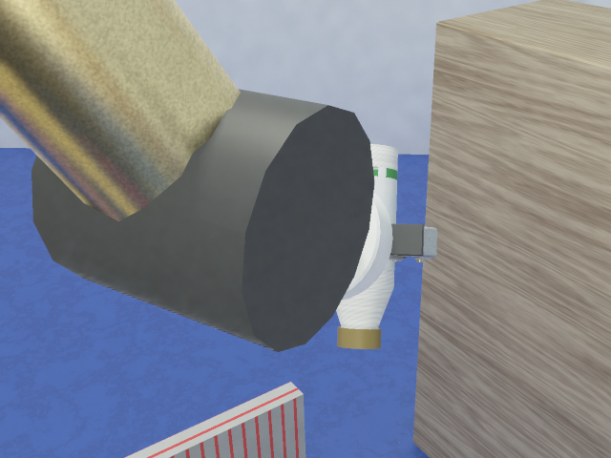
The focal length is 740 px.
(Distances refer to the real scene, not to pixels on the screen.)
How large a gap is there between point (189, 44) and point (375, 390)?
1970 millimetres

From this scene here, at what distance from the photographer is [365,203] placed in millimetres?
243

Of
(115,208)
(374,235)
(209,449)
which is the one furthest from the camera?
(209,449)

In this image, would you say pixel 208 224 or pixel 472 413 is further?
pixel 472 413

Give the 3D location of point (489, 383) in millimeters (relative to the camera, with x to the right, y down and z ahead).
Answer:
(391, 328, 1568)

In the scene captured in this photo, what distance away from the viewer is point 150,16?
18.6cm

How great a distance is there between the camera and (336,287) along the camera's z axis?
0.24m

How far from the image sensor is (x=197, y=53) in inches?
7.86

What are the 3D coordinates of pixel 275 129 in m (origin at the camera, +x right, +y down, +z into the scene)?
(-0.008, -0.026, 0.195)

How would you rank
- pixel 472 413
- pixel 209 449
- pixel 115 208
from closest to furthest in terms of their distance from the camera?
pixel 115 208
pixel 209 449
pixel 472 413

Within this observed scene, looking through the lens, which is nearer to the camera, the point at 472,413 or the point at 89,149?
the point at 89,149

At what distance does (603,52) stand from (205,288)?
1.13 meters

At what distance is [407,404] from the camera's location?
203.6cm

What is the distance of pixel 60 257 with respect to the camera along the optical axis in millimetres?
235

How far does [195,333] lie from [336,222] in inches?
85.67

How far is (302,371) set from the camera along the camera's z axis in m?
2.17

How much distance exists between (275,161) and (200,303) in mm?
47

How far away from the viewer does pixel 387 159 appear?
49.7 cm

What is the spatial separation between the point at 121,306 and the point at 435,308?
1.24 metres

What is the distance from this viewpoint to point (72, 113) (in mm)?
183

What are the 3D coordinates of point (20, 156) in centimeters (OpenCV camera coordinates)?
(-142.2, -36.5, 367.9)

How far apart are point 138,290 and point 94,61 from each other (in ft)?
0.24

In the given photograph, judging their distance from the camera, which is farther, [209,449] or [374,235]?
[209,449]
